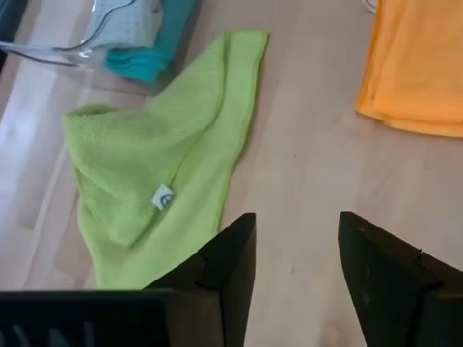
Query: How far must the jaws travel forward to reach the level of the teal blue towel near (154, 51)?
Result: Around 22 cm forward.
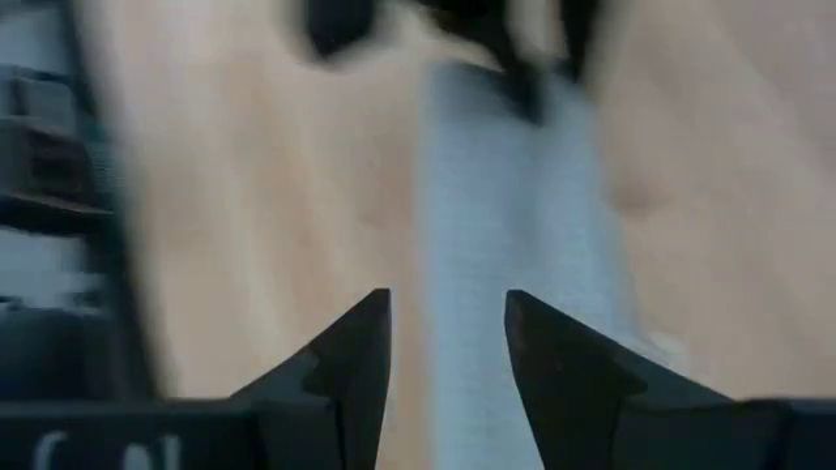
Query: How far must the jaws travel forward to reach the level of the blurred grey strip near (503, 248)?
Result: Around 9 cm forward.
